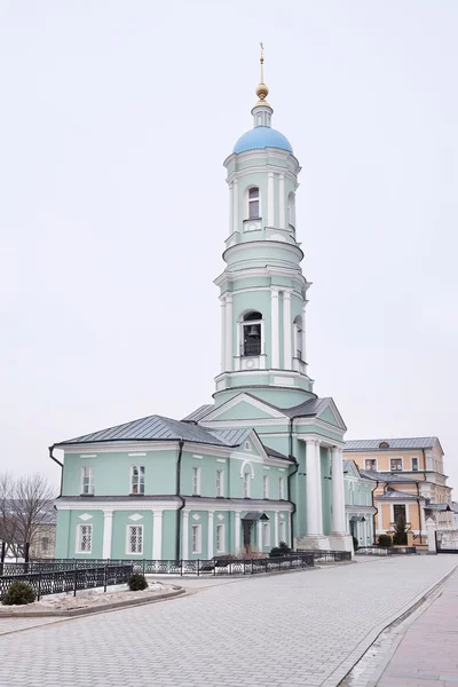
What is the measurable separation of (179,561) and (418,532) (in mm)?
48789

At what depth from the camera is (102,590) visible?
59.9 feet

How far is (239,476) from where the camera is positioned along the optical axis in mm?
34438

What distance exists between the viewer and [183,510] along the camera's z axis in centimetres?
2919

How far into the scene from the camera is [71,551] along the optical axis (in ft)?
98.6

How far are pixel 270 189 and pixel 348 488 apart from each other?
2495cm

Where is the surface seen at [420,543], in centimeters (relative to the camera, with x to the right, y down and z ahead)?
(1818, 1894, 6919)

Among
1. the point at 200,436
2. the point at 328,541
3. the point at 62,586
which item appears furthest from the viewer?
the point at 328,541

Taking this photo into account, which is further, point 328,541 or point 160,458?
point 328,541

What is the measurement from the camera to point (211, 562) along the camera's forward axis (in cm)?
2788

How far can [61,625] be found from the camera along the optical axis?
13.0 metres

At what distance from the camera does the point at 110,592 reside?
709 inches

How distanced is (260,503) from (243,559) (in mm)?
7779

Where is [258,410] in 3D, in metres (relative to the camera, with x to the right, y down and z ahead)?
(1.62, 3.73, 40.59)

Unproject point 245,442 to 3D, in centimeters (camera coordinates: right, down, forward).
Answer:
(79, 472, 3481)

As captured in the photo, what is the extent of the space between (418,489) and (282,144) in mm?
44303

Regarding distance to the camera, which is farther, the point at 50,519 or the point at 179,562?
the point at 50,519

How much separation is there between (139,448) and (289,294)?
53.5 feet

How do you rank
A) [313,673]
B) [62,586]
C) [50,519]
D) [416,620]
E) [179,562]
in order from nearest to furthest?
[313,673]
[416,620]
[62,586]
[179,562]
[50,519]

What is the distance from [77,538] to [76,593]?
13451 mm

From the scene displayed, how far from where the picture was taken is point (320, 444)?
41344mm

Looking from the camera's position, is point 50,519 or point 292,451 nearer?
point 292,451

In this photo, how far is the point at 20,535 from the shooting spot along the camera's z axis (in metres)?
53.2
